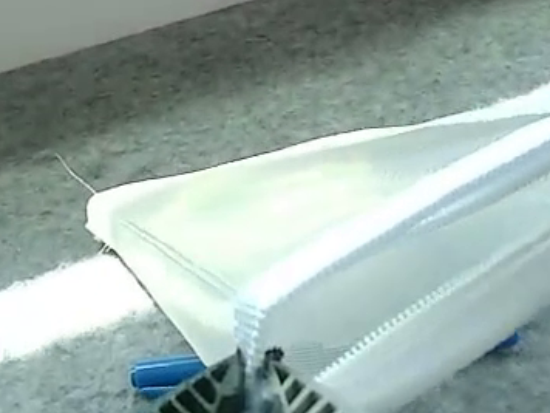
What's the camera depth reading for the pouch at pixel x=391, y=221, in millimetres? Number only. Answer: 144
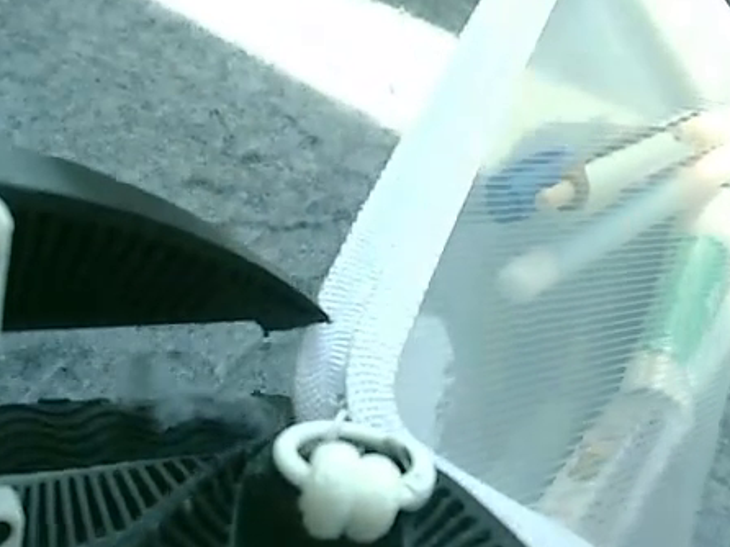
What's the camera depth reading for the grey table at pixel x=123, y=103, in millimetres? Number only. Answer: 278
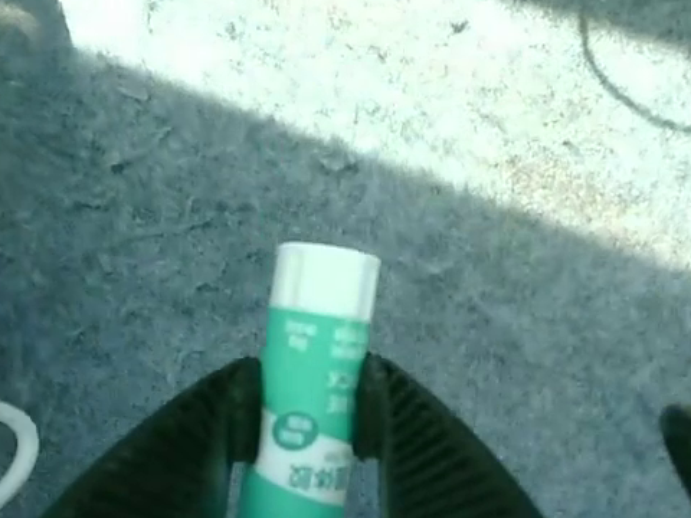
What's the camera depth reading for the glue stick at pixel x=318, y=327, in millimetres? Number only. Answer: 121
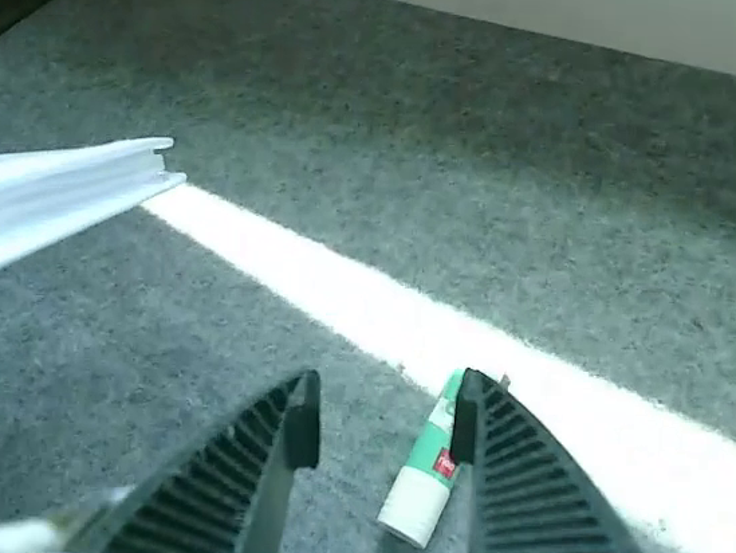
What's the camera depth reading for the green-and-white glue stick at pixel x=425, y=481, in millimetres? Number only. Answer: 217
